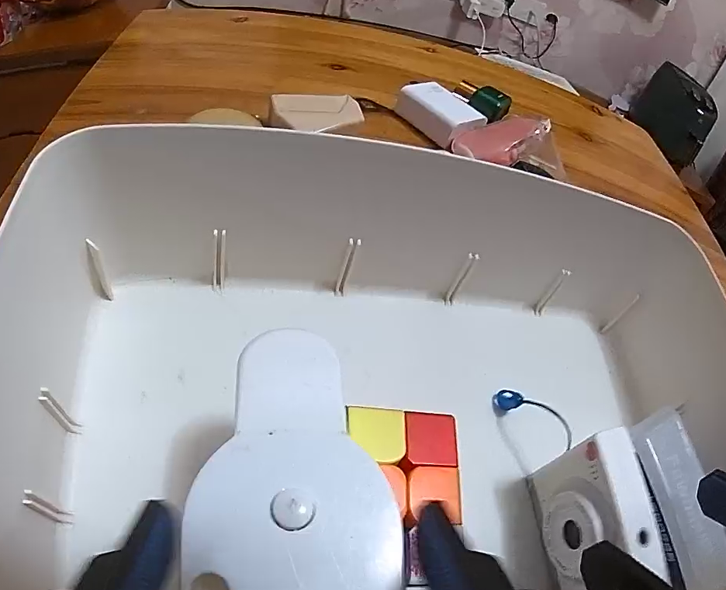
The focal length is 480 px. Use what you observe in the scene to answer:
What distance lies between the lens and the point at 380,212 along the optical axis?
0.20 metres

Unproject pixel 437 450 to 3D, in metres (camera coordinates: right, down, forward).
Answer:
(0.024, 0.047, 0.142)

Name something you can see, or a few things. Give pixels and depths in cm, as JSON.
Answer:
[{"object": "beige box", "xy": [316, 112], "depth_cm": 29.8}, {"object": "white bin", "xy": [39, 234], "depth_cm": 13.6}, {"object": "white charger", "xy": [436, 105], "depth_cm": 33.8}, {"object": "colourful puzzle cube", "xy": [424, 442], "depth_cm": 14.2}, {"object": "pink packet", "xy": [502, 140], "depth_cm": 31.9}, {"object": "frosted plastic case", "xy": [685, 482], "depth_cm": 15.8}]

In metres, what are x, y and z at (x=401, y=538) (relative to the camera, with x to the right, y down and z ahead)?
(0.010, 0.055, 0.099)

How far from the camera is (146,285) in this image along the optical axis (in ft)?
0.68

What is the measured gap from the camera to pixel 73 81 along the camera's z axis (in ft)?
2.56

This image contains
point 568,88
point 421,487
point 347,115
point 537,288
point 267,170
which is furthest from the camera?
point 568,88

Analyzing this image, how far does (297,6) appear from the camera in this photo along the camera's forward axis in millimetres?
1206

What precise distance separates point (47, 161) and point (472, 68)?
46.6cm

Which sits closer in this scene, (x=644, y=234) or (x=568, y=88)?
(x=644, y=234)

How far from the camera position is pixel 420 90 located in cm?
34.7

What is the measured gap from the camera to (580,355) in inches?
10.21

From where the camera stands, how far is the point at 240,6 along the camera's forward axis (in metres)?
1.18

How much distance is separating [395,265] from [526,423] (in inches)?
3.95

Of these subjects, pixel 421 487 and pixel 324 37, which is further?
pixel 324 37

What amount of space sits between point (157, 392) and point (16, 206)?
0.320ft

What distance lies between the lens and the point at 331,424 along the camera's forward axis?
11.1 centimetres

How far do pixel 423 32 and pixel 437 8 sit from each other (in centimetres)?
9.6
